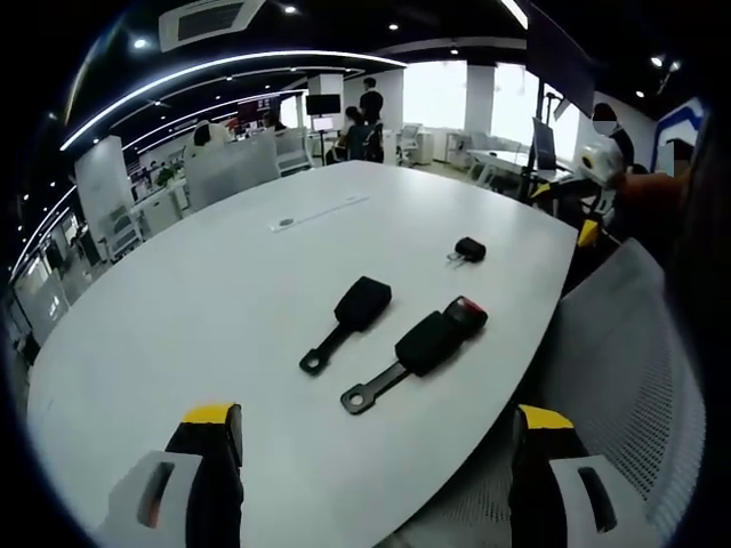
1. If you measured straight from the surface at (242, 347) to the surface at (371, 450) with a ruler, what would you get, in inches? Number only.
8.4
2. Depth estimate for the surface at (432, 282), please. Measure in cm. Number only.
38.3
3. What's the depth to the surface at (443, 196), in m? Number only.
0.704
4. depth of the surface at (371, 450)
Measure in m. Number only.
0.197
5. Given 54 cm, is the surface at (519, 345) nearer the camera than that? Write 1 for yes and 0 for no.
1
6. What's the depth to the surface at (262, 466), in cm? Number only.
17.6
